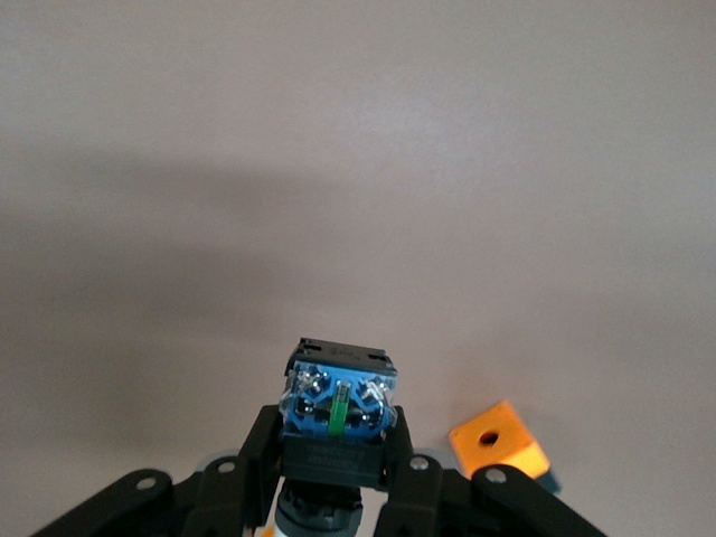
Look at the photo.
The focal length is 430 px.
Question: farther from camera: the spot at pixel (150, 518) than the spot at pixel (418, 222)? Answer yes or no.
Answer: No.

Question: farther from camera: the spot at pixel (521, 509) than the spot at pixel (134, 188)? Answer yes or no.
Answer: No.

